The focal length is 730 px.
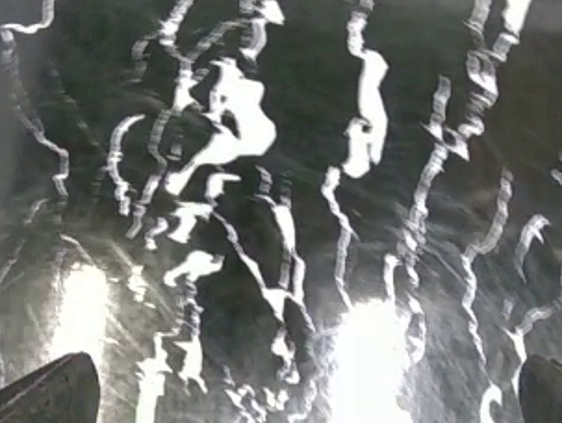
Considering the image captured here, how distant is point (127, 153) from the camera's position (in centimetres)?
29.9

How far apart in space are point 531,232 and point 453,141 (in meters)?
0.052

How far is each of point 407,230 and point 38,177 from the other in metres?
0.152

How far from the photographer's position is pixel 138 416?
292 millimetres

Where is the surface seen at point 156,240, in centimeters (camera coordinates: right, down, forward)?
(-5.0, 1.2, 29.7)

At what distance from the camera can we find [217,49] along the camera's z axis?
0.304 metres

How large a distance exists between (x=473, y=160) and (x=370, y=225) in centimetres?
5.3

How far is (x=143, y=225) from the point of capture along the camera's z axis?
0.298 metres

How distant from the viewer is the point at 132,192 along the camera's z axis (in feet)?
0.978

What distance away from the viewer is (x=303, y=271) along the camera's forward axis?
30.1 centimetres

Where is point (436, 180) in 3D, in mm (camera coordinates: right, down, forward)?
(67, -13, 308)

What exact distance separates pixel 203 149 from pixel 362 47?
7.9cm

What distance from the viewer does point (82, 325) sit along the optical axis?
0.293m

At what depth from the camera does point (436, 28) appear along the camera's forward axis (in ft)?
1.024

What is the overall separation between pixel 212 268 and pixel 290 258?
0.106 ft

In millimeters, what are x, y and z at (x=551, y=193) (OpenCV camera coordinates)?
(118, -8, 312)

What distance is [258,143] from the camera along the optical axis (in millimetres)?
303

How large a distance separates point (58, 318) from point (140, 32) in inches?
4.70
